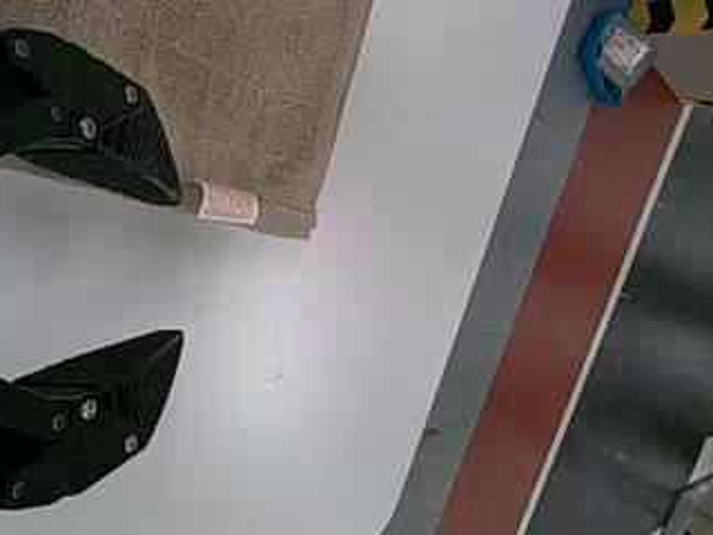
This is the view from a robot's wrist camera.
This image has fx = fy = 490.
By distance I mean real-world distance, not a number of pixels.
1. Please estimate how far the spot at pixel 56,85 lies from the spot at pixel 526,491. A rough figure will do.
about 292 centimeters
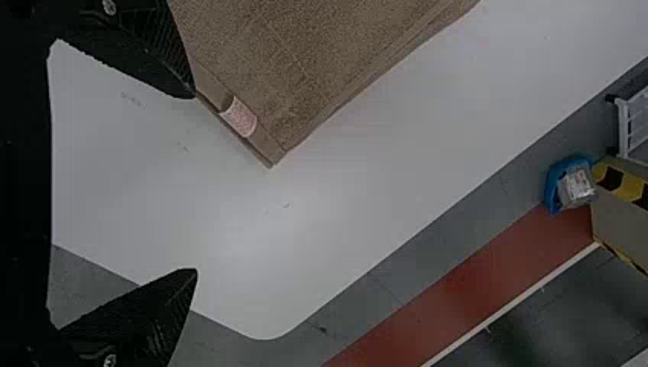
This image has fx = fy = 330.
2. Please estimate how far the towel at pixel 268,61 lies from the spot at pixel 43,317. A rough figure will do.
about 20 centimeters
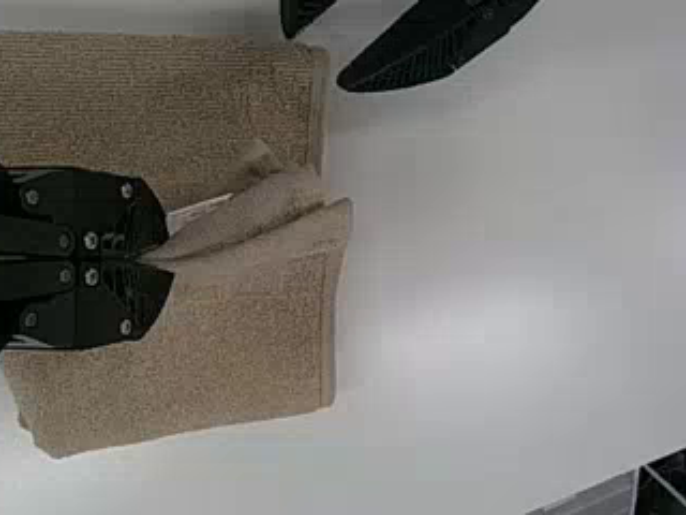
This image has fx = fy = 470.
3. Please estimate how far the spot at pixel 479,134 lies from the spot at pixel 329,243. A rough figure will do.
about 13 centimeters
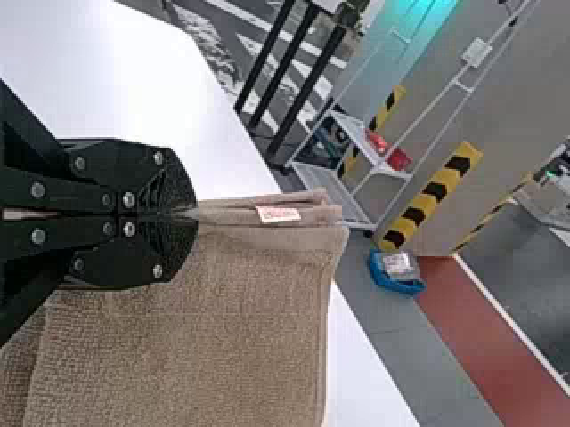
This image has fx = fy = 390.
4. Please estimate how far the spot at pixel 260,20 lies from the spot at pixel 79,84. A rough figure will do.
about 593 centimeters
